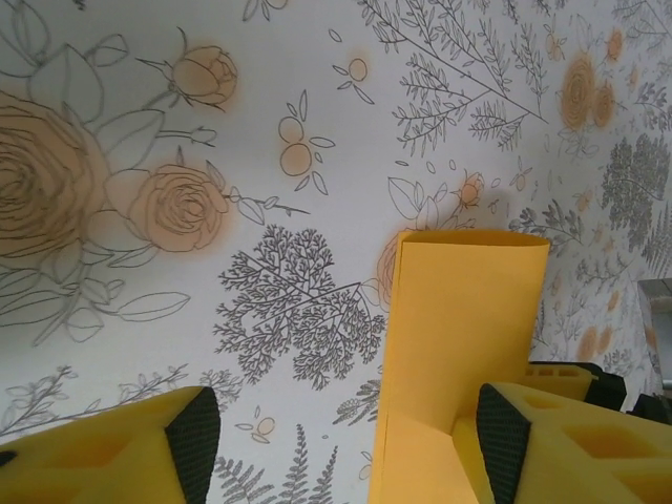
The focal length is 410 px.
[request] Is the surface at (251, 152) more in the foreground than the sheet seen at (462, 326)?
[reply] Yes.
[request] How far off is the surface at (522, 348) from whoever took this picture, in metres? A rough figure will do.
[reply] Approximately 0.21 metres.
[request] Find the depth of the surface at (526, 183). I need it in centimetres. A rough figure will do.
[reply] Approximately 24 centimetres.
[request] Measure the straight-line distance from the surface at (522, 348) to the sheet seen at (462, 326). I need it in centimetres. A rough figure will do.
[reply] Approximately 4 centimetres.
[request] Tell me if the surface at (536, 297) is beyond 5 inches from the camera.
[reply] Yes.
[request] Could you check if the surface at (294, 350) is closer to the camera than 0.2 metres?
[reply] Yes.
